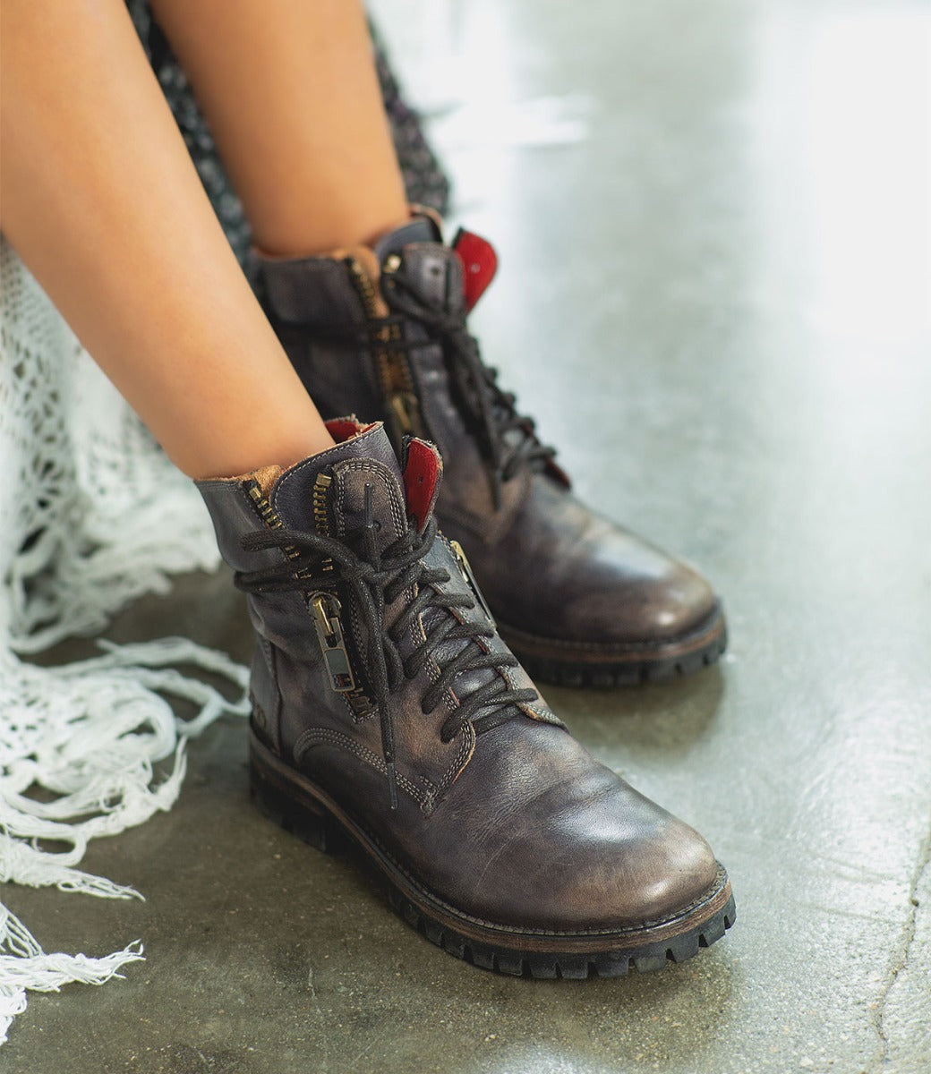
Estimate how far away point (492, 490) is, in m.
1.523
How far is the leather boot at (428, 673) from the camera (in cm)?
133.8
